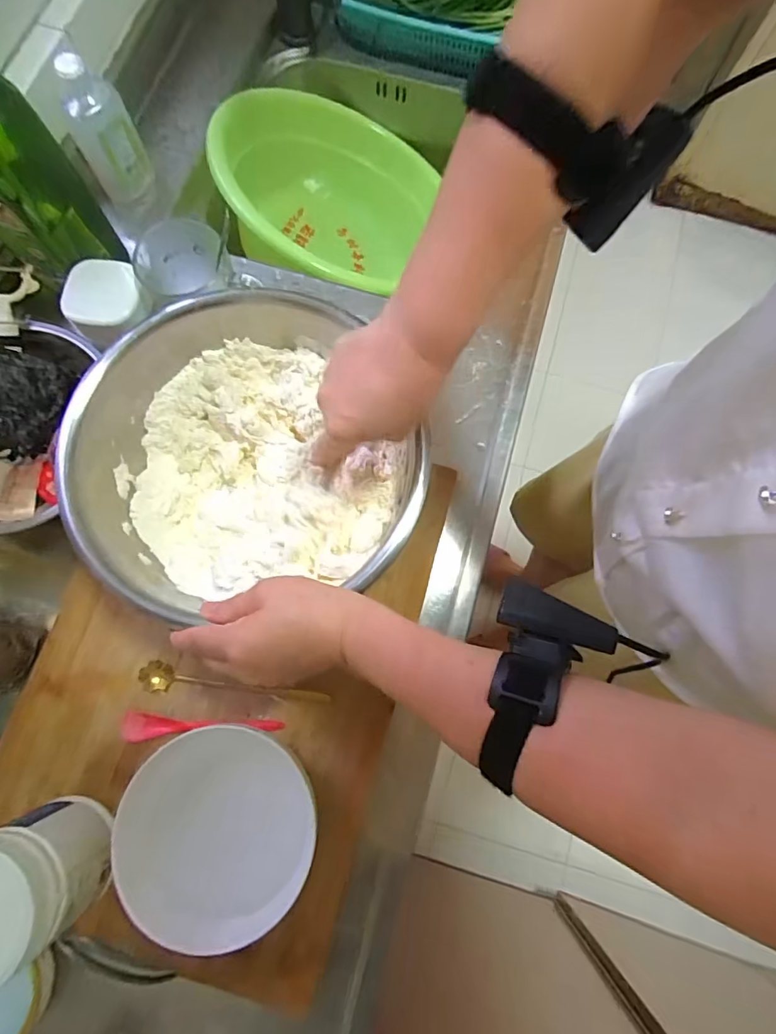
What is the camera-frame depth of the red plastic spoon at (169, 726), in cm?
44.3
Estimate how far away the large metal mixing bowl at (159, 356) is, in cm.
44.6
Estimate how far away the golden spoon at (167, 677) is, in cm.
45.0
